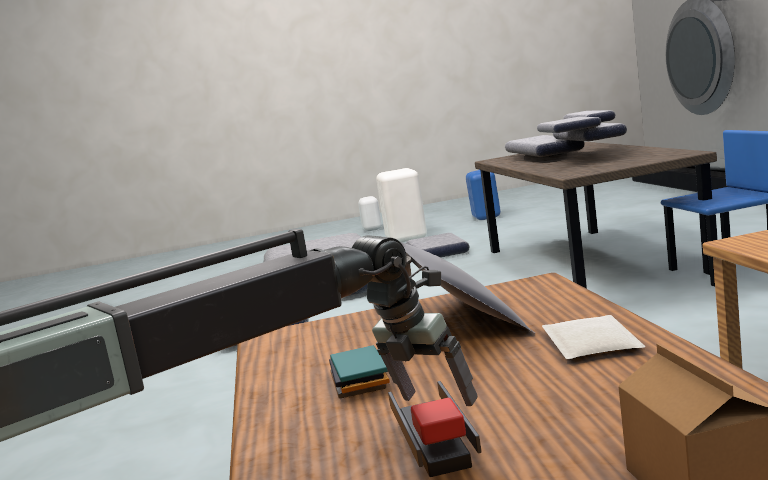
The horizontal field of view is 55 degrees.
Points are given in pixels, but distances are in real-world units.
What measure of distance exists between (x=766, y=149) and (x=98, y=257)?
22.412 ft

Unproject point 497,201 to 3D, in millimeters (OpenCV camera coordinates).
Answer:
(1121, -380, 7271)

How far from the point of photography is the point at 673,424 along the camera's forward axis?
0.91 metres

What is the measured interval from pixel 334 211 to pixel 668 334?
727.2 centimetres

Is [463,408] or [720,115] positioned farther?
[720,115]

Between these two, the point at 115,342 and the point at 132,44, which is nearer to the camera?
the point at 115,342

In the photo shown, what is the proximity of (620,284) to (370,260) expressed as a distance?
381.2cm

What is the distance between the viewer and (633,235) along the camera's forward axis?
5721 millimetres

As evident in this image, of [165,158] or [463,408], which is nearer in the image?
[463,408]

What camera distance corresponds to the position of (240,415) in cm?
148.3

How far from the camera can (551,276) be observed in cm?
211.7

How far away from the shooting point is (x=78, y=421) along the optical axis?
3.72 meters

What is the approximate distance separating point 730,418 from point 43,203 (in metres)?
8.37

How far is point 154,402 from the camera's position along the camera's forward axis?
3813mm

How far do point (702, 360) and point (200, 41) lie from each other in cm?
762.5

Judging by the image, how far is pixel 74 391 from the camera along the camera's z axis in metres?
0.78

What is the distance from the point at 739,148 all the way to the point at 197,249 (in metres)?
5.75

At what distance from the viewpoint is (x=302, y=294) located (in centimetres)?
96.4

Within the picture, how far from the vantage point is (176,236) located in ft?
27.66

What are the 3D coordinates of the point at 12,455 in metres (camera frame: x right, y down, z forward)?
(-1.730, 1.004, 3.430)

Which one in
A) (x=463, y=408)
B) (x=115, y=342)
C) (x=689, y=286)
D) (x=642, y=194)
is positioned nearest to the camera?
(x=115, y=342)

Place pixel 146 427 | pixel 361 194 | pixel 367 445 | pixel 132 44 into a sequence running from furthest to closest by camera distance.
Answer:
pixel 361 194 > pixel 132 44 > pixel 146 427 > pixel 367 445

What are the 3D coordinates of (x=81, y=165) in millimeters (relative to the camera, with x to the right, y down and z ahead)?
(-3338, -822, 8125)
